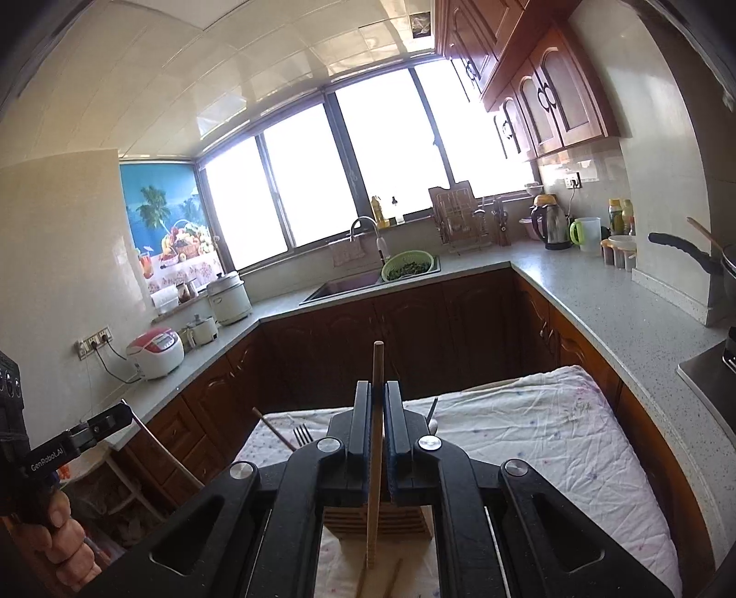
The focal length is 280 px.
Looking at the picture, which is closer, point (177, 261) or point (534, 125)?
point (534, 125)

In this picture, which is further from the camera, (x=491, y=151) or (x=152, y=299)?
(x=491, y=151)

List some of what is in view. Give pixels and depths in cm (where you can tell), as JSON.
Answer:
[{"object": "table", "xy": [552, 442], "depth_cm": 36.6}, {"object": "metal fork", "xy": [301, 433]}, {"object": "leaning wooden stick", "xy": [273, 429]}, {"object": "thicker wooden chopstick", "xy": [375, 460]}, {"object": "slatted wooden utensil holder", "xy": [377, 522]}]

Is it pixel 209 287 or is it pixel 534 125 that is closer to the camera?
pixel 534 125

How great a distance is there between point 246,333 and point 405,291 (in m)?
0.907

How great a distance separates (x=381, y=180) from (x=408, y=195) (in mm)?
225

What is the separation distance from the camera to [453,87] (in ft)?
4.951

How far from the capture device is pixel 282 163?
6.485ft

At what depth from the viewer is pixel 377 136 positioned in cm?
178.0

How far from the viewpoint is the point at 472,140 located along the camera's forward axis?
1.650 metres

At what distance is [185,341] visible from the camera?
1371 millimetres

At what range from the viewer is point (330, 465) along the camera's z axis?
2.83 inches

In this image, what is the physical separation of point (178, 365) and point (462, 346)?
148.4 centimetres

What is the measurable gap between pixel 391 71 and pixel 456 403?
223.2 cm

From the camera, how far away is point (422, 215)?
1.805 metres

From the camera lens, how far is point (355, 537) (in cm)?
31.5

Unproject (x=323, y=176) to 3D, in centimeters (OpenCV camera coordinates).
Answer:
(-39.0, -107.0, 196.7)

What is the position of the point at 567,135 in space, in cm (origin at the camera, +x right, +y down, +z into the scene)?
(70.2, -65.4, 68.7)
